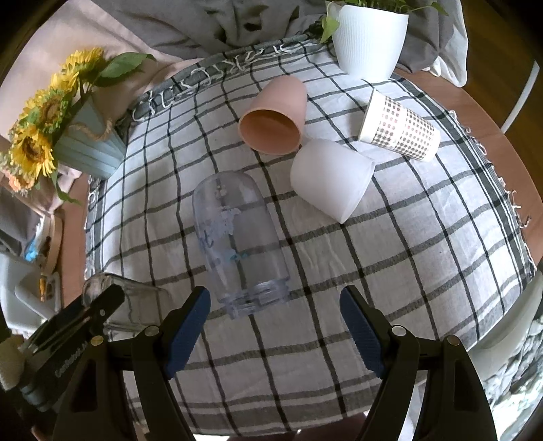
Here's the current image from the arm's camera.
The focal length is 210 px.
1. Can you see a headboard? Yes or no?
no
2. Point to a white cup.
(331, 181)
